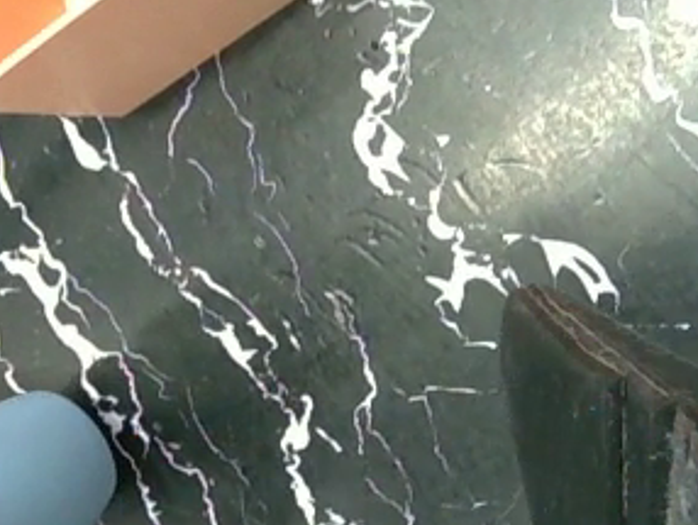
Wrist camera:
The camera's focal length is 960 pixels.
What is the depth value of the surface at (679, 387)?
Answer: Around 10.2 cm.
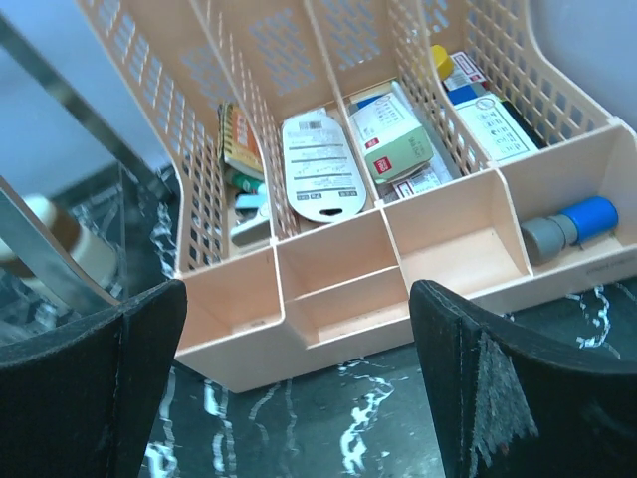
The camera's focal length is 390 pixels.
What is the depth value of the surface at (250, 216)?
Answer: Around 40.6 cm.
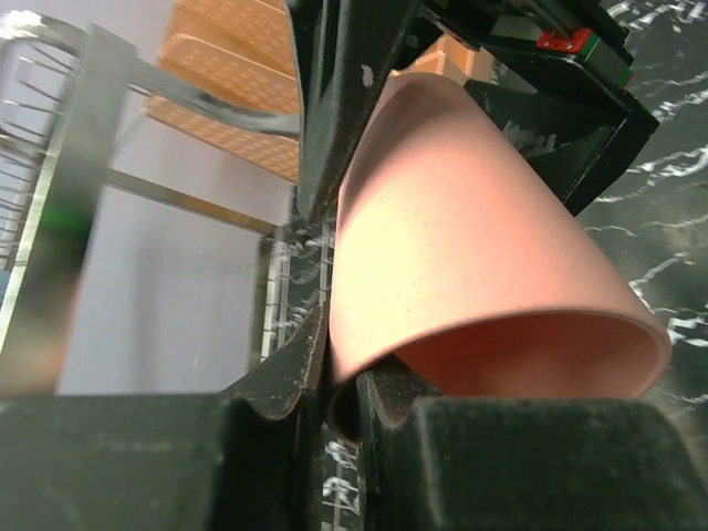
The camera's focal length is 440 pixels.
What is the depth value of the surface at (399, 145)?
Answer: Around 13.8 cm.
